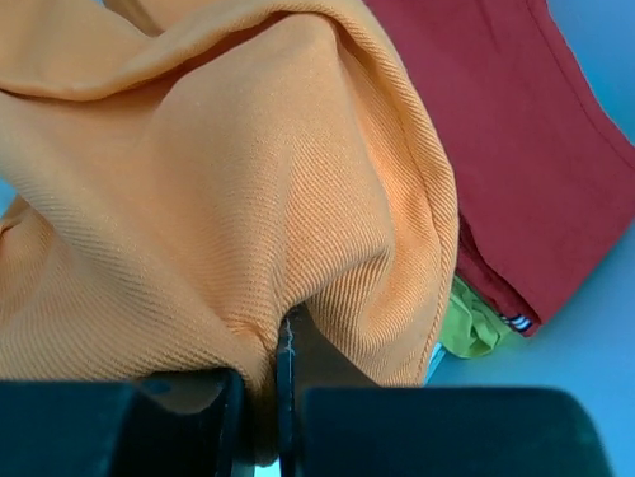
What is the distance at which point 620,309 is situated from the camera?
18.03 inches

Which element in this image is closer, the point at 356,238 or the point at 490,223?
the point at 356,238

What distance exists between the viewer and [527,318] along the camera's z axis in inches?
18.04

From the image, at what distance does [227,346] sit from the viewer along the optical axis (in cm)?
9.4

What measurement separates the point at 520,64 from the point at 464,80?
61mm

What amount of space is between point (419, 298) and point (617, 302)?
0.401 m

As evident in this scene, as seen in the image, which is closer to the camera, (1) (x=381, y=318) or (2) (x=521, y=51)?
(1) (x=381, y=318)

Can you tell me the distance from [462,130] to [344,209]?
13.77 inches

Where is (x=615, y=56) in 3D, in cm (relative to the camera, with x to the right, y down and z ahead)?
(28.1, -17.2, 47.9)

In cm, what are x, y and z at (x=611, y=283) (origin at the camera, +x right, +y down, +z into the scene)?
(28.1, 4.2, 48.4)

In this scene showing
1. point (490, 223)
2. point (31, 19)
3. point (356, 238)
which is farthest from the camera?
point (490, 223)

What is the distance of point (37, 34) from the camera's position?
25.7 centimetres

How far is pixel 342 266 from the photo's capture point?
0.396 feet

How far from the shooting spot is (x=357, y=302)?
0.438 feet

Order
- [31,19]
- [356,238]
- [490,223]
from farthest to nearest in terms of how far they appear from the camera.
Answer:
[490,223]
[31,19]
[356,238]

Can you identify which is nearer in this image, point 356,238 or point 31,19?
point 356,238

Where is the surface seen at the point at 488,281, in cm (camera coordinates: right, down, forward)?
(15.5, 3.9, 45.9)

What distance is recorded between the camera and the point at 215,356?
0.089 m

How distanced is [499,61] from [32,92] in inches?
15.37

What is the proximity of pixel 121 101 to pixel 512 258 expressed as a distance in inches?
13.99

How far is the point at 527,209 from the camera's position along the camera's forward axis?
458 millimetres

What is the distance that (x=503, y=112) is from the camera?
462 mm

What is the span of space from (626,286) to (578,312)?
0.155 feet
